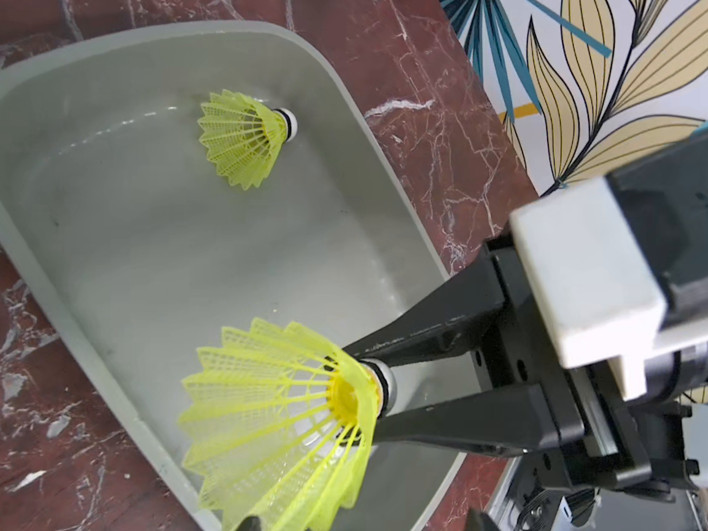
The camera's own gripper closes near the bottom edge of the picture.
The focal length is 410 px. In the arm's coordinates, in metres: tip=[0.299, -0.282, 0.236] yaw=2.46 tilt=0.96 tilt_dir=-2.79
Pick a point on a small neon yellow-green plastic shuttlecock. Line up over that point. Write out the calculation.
Small neon yellow-green plastic shuttlecock: pixel (245, 131)
Spot straight below the gripper: (185, 479)
Gap right in the picture ≈ 0.022 m
Gap up in the picture ≈ 0.232 m
Picture right, in the arm's axes = (cos(yaw), sin(yaw)) = (cos(2.46), sin(2.46)) = (-0.777, 0.630)
Picture up, in the arm's axes = (-sin(yaw), cos(yaw)) = (-0.630, -0.777)
Move = gap right × picture right + gap up × picture up = 0.022 × (-0.777, 0.630) + 0.232 × (-0.630, -0.777) = (-0.163, -0.166) m
Target = tip + move = (0.299, -0.282) + (-0.163, -0.166) = (0.136, -0.448) m
Distance to move = √((-0.163)² + (-0.166)²) = 0.233 m
Lined up already (within 0.02 m)? 0.233 ≥ 0.02, so no
